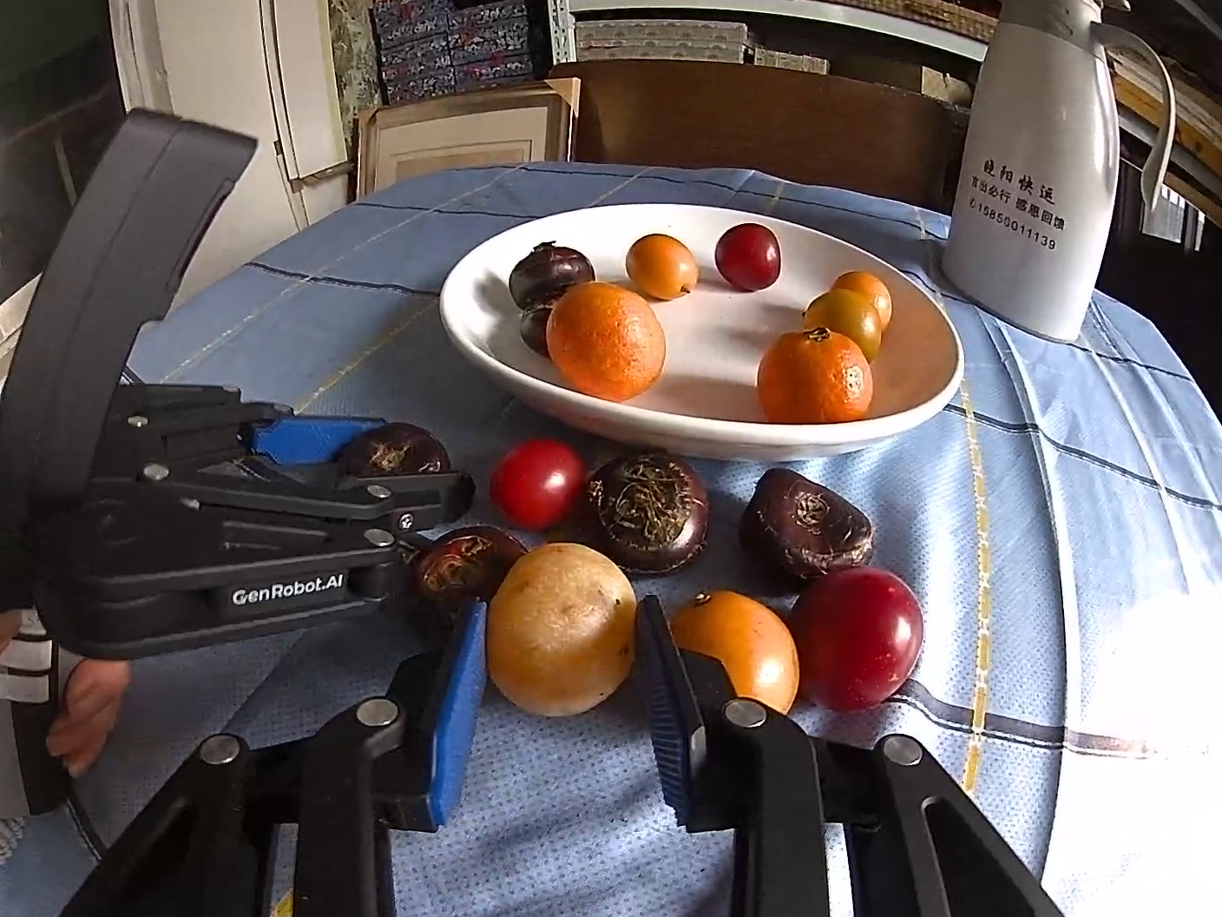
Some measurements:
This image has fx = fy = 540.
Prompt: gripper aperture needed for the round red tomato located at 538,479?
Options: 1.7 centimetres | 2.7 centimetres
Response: 2.7 centimetres

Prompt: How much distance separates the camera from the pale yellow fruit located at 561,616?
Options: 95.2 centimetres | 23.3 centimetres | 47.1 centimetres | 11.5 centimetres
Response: 11.5 centimetres

